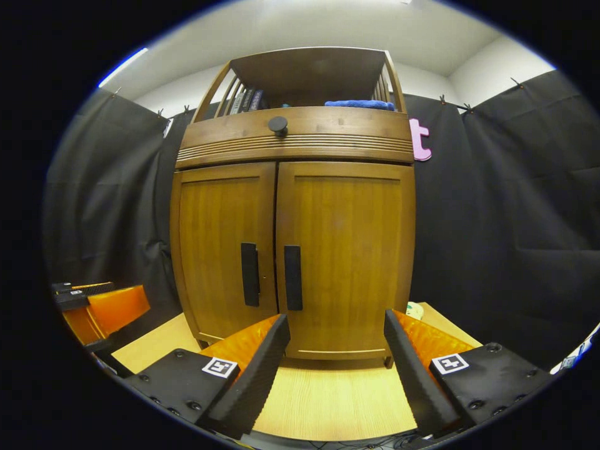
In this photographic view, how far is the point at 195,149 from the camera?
42.6 centimetres

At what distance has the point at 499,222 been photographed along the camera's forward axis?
61.5 cm

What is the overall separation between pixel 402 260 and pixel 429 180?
0.784m

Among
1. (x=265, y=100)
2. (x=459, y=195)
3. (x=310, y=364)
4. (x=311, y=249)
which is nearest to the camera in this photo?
(x=311, y=249)

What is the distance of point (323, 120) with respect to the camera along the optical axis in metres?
0.384

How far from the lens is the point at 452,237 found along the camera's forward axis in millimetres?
834

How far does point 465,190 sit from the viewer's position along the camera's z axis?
0.800m

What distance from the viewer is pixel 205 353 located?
0.082m

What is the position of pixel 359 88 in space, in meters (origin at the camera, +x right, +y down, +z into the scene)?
(0.220, -0.679, 0.640)

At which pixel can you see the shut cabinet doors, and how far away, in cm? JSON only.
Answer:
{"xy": [344, 249], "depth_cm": 38.0}

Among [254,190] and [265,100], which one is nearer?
[254,190]

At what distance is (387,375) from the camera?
37.0 cm

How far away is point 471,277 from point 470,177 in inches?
26.11

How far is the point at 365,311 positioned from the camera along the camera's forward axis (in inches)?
14.89

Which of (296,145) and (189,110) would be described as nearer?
(296,145)

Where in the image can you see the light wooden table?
(332, 400)

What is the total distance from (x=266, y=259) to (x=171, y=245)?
0.866 feet

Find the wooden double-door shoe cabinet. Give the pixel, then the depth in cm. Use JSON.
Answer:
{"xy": [294, 243], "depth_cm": 39.5}

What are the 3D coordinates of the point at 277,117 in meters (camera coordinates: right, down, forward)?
(-0.056, -0.247, 0.350)

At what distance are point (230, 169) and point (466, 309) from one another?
4.438 feet

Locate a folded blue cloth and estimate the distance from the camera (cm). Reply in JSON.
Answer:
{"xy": [359, 104], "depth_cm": 40.5}
